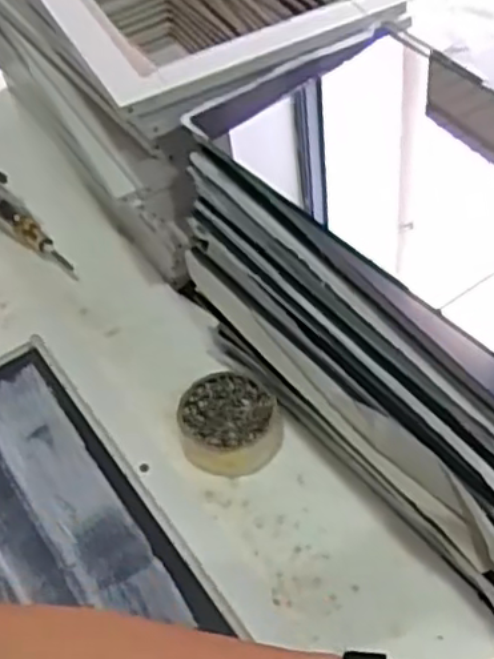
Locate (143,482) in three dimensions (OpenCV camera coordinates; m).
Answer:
(-0.087, 0.130, 0.701)

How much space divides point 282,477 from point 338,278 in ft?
0.709

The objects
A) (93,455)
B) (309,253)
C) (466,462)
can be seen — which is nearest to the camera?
(466,462)

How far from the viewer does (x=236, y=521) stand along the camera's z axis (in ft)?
2.229

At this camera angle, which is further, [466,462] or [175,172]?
[175,172]

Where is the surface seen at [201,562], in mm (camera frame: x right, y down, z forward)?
(-36, 186, 655)

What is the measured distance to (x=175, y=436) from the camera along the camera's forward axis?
0.736 m

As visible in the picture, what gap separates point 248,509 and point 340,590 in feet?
0.350

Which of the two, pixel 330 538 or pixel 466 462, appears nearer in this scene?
pixel 466 462

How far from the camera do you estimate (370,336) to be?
1.823 ft

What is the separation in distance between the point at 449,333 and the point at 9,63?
78.9cm

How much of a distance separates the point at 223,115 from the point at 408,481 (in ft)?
1.028

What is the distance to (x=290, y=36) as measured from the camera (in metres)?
0.703

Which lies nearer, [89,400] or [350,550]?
[350,550]

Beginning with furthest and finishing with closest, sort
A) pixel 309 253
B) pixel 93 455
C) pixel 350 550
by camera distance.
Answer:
pixel 93 455 → pixel 350 550 → pixel 309 253

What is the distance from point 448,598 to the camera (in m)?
0.602

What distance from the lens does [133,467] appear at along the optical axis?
2.329 feet

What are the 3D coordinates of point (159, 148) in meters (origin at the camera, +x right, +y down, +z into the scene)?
(-0.076, -0.158, 0.751)

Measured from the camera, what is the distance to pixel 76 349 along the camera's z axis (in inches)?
32.05

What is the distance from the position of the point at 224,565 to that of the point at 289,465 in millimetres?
106

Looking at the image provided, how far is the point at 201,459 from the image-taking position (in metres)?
0.697

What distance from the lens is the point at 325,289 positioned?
1.875 feet

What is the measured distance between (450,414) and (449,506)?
76 millimetres
